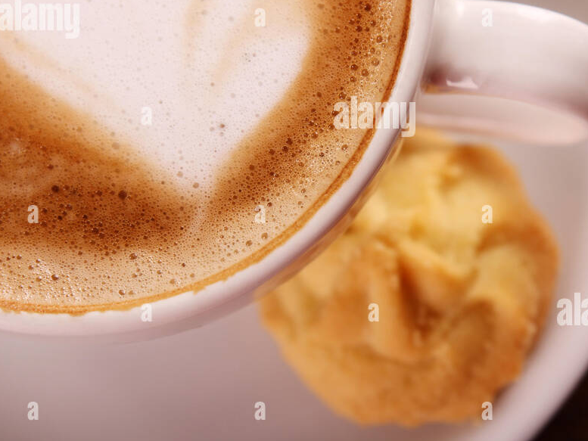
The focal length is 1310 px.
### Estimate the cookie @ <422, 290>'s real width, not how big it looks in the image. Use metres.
approx. 0.05 metres

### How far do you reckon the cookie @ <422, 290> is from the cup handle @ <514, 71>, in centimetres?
approx. 6 centimetres

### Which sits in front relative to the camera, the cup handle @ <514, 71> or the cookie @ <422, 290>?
the cup handle

